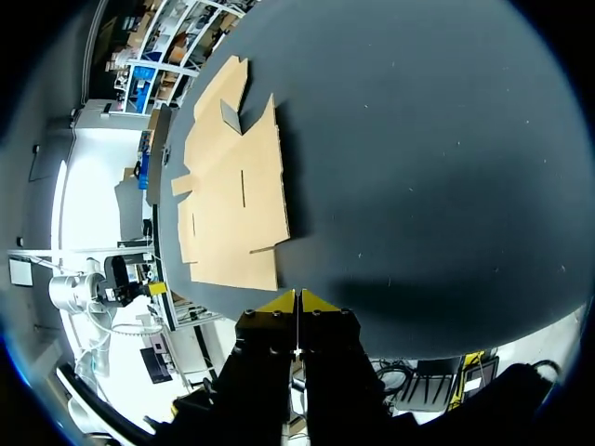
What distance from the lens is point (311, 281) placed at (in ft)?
0.478

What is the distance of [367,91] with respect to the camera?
109 mm

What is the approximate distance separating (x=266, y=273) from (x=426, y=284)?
0.135 metres

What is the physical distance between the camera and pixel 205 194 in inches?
11.40

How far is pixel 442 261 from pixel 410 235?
0.025 meters

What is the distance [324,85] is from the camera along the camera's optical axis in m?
0.133

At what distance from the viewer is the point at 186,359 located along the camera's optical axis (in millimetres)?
2465

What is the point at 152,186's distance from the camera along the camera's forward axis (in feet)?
4.762

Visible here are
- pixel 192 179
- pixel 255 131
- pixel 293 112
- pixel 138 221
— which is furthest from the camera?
pixel 138 221

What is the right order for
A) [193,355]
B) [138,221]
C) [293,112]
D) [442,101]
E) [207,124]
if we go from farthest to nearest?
[193,355], [138,221], [207,124], [293,112], [442,101]

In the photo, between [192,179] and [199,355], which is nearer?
[192,179]

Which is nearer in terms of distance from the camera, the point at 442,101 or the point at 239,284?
the point at 442,101

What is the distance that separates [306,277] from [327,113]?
12.8 centimetres

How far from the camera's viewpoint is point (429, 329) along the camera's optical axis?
0.277ft

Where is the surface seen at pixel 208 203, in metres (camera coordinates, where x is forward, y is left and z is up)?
(0.280, 0.140, 0.030)

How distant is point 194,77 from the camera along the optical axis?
6.673ft

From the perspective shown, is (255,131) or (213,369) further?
(213,369)

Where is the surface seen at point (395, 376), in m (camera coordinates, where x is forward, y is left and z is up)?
(0.613, -0.444, -0.710)

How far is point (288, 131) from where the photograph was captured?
161 millimetres

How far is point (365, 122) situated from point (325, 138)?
33mm

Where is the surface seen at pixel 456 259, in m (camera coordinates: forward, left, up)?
(0.079, -0.084, -0.019)

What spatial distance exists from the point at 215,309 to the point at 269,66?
1.210ft

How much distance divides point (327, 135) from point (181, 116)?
2.176ft
